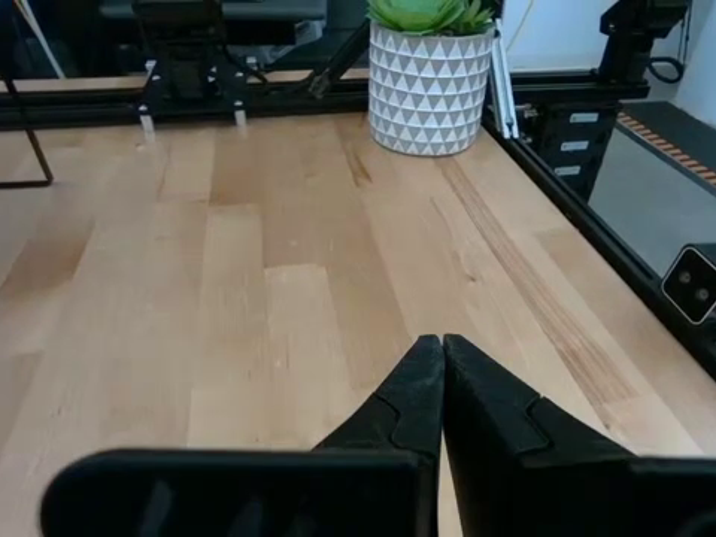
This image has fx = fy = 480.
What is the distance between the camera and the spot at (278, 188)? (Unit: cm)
I'd say 48.1 centimeters.
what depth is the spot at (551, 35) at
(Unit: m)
It's roughly 2.786 meters from the lens.
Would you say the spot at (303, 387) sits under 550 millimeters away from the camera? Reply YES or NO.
YES
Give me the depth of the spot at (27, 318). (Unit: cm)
I'd say 34.6 centimeters.
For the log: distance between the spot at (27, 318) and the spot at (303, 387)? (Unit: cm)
Roughly 20.1 centimeters.
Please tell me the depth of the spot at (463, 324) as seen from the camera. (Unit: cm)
Around 33.6 centimeters.
